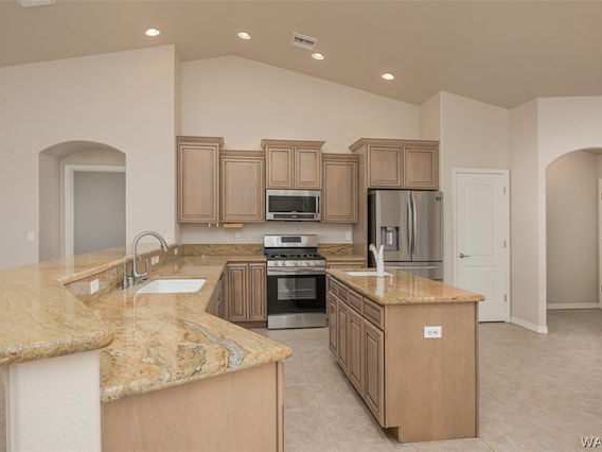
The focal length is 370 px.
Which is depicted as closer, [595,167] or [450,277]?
[450,277]

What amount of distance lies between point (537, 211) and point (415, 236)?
1492 mm

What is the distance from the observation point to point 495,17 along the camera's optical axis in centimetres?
337

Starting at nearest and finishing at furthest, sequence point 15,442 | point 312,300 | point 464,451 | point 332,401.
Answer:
point 15,442
point 464,451
point 332,401
point 312,300

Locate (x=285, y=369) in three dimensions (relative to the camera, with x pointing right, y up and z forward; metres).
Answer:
(-0.14, -1.29, 3.36)

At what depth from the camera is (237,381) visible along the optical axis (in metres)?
1.12

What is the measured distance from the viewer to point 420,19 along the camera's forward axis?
3.60m

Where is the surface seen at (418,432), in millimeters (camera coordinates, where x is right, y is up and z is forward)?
(711, -1251, 2269)

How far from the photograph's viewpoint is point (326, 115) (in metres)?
5.57

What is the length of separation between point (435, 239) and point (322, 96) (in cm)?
264

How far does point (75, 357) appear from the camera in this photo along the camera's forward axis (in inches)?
30.0

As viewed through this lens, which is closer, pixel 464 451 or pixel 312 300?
pixel 464 451

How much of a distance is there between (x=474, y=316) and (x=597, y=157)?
5314 mm

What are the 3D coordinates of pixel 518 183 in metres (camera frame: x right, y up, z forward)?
(2.86, 0.56, 4.90)

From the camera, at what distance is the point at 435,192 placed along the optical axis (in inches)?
192

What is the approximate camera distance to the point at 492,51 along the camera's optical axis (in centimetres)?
389

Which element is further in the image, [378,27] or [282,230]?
[282,230]

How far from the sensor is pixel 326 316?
4.82 m

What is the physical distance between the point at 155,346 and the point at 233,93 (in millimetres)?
4759

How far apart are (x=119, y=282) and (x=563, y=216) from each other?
6.33m

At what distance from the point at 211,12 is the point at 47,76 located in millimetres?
2142

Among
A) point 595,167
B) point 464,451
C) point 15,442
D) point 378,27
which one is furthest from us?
point 595,167

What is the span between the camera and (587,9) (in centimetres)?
308
